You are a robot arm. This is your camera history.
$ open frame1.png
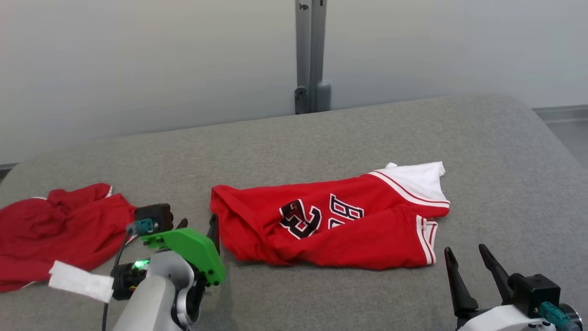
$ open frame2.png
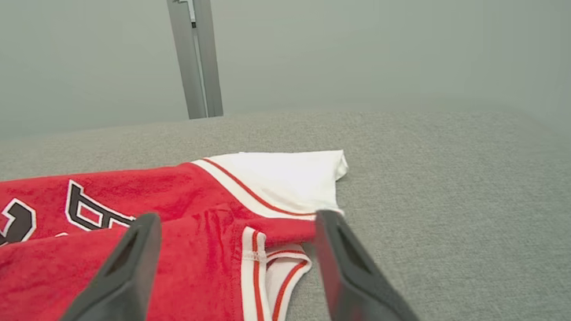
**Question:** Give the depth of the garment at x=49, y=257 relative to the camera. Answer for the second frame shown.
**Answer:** Approx. 21.1 cm

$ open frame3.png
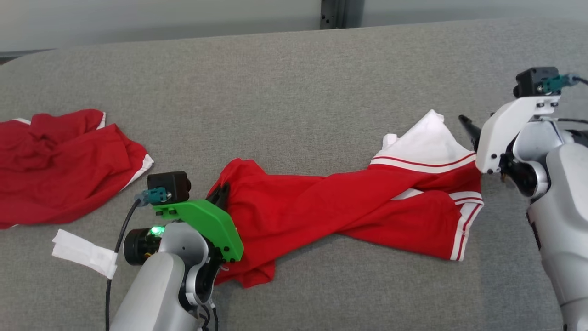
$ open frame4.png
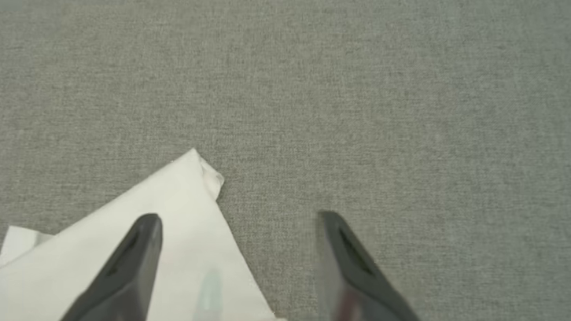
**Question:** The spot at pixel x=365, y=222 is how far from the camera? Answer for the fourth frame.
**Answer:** Approx. 18.5 cm

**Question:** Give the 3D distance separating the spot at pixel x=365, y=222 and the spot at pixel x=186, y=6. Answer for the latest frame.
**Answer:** Approx. 16.7 cm

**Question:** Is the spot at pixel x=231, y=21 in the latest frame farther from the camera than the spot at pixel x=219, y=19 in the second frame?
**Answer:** Nope

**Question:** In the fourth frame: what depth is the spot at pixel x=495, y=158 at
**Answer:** Approx. 20.7 cm

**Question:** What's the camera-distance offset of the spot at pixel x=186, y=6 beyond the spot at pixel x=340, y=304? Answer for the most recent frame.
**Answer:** Approx. 15.4 cm

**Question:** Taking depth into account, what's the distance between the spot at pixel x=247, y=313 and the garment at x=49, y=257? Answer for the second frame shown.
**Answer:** Approx. 12.5 cm

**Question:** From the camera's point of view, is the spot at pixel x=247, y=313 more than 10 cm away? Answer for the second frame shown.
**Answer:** Yep

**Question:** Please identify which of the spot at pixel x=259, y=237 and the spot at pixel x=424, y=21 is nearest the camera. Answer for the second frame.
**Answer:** The spot at pixel x=259, y=237

